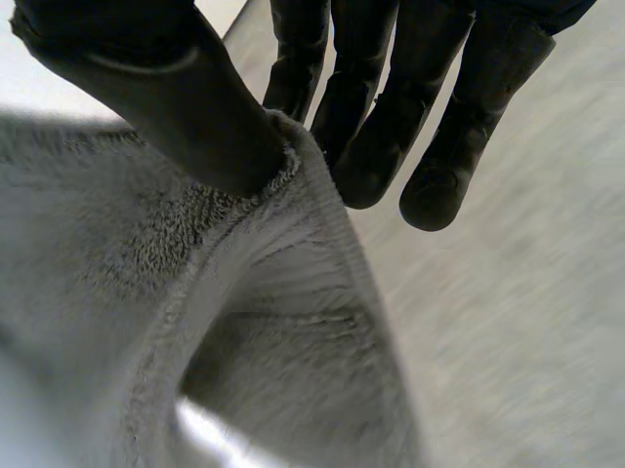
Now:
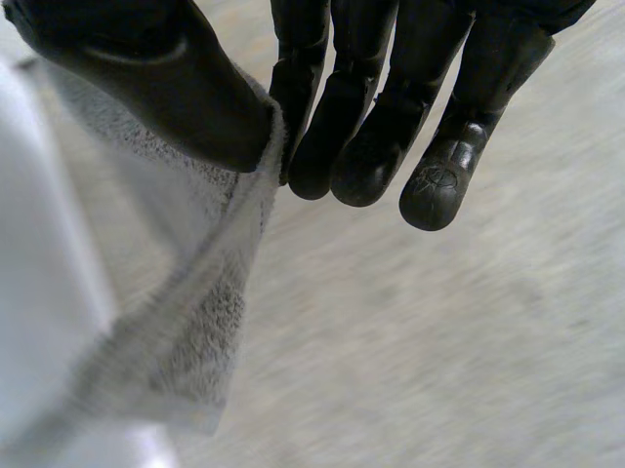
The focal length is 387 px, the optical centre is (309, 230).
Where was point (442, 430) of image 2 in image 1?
[623, 367]
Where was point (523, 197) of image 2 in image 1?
[623, 111]
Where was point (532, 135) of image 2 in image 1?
[609, 45]
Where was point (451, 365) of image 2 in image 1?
[607, 301]
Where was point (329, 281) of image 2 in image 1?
[452, 261]
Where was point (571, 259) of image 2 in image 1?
out of view
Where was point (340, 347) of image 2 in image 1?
[485, 317]
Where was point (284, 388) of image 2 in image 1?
[447, 369]
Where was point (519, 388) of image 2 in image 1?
out of view
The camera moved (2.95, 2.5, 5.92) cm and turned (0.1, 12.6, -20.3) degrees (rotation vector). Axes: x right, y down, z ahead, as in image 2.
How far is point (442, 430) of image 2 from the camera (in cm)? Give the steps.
Match in image 1: (623, 367)
Lens distortion: small
Without the rotation = (623, 367) rotated by (-0.1, -12.6, 20.3) degrees = (447, 426)
Disparity in x = 447 - 442 = 5 px, too small to triangulate
Depth ≈ 50.9 cm
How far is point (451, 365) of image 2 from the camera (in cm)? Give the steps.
Match in image 1: (607, 301)
Lens distortion: small
Without the rotation = (607, 301) rotated by (-0.1, -12.6, 20.3) degrees = (455, 367)
Disparity in x = 455 - 451 = 4 px, too small to triangulate
Depth ≈ 52.8 cm
